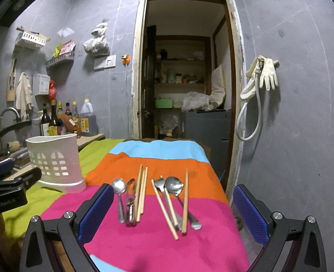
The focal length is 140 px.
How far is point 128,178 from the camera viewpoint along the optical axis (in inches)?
13.68

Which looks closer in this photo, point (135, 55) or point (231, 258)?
point (231, 258)

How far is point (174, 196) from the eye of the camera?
0.270 meters

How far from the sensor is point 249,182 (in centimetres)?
89.6

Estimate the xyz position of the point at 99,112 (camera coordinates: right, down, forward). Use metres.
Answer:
(-0.472, -0.169, 0.903)

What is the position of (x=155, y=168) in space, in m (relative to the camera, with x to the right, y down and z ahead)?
(-0.034, 0.093, 0.404)

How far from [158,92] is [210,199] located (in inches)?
80.80

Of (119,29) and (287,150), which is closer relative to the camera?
(287,150)

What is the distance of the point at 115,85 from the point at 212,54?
5.506ft

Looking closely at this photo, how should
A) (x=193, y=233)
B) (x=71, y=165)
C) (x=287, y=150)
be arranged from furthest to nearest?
(x=287, y=150)
(x=71, y=165)
(x=193, y=233)

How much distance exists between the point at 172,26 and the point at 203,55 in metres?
0.687

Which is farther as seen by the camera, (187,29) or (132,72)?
(187,29)

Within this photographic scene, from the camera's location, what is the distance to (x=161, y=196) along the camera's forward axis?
0.877ft

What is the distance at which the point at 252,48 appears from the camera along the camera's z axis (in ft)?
2.461

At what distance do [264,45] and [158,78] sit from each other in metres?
1.638

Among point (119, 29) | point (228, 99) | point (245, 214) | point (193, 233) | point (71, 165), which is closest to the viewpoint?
point (245, 214)

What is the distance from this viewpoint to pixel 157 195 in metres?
0.269

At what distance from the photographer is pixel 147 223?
19.4 cm

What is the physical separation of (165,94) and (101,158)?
184.6 cm

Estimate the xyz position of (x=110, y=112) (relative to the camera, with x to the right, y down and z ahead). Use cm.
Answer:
(-38.3, -16.1, 90.3)

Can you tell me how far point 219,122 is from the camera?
1268mm

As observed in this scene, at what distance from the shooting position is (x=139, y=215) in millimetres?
211

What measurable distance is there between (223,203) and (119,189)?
22.5 cm
